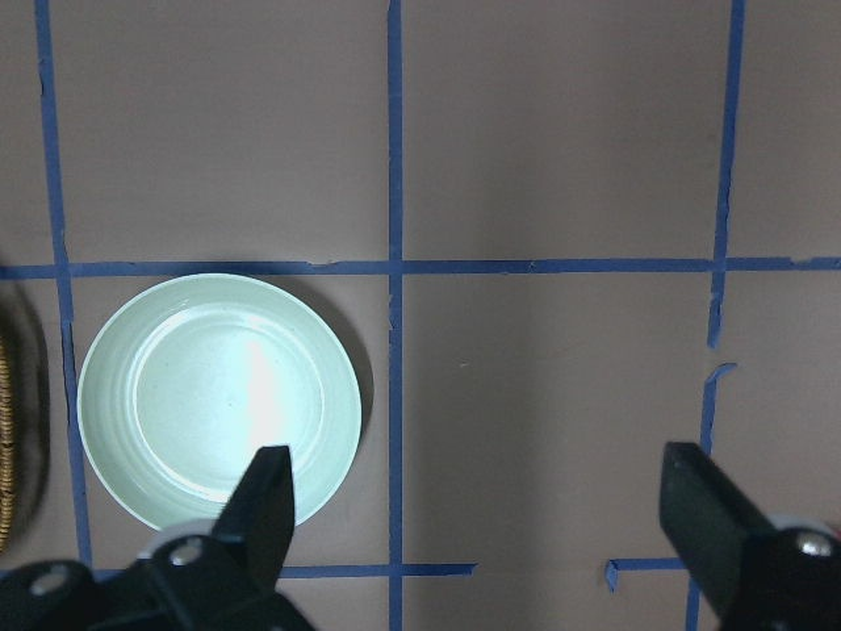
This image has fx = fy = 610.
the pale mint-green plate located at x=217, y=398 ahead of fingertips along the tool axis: 0.282 m.
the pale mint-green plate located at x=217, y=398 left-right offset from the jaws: Left 0.177 m.
